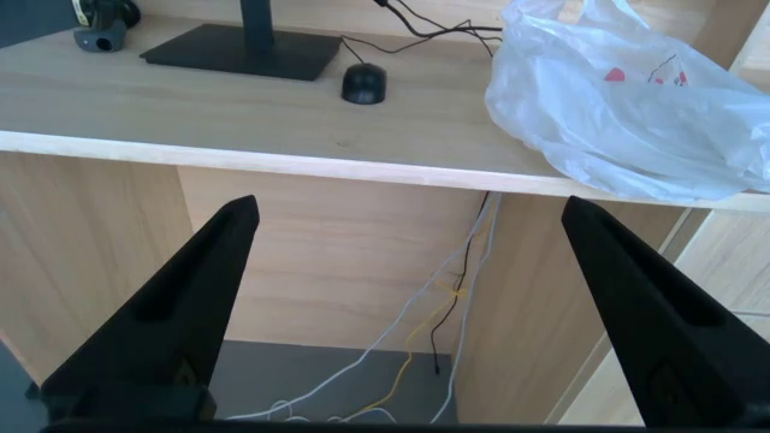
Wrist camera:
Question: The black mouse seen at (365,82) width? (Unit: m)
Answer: 0.048 m.

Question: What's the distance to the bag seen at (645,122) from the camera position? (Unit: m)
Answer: 0.275 m.

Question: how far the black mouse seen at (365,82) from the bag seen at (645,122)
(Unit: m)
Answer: 0.278 m.

